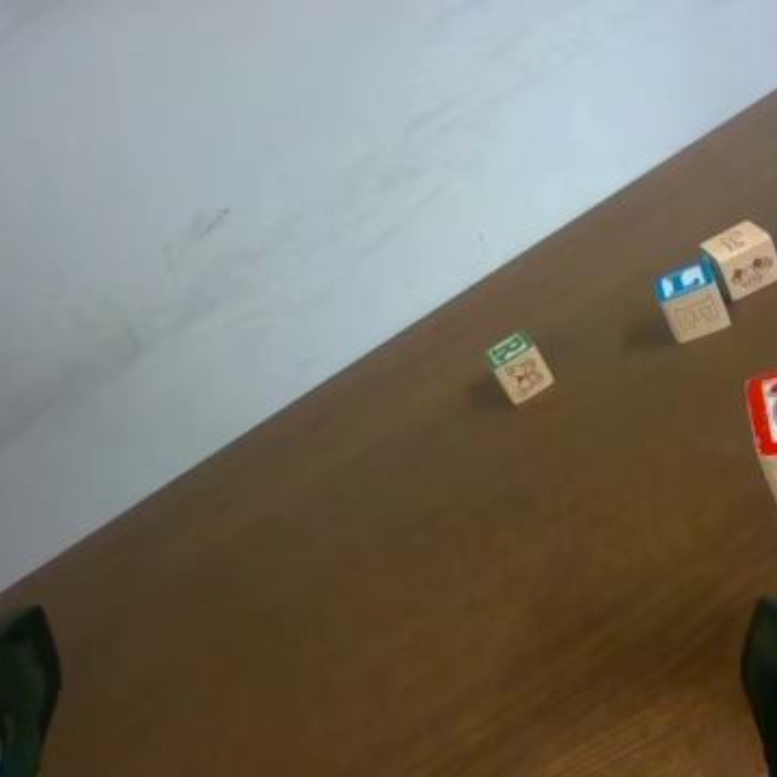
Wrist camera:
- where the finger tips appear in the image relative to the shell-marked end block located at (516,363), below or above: below
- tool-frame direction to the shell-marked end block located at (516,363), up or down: down
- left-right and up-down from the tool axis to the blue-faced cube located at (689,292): 15.8 centimetres to the right, then 5.0 centimetres down
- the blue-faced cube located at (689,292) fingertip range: 34.5 centimetres
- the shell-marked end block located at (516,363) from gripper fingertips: 35.3 centimetres
